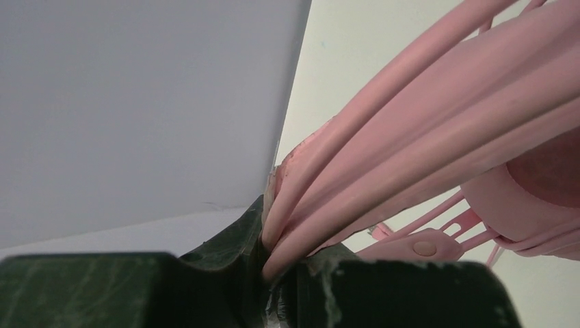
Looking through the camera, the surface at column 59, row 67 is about 476 mm away.
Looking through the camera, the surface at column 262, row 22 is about 596 mm away.
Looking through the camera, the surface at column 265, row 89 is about 684 mm away.
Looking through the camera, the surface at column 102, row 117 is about 550 mm away.
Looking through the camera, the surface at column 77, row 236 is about 648 mm away.
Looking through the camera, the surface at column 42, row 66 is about 465 mm away.
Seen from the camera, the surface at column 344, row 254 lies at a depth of 76 mm.
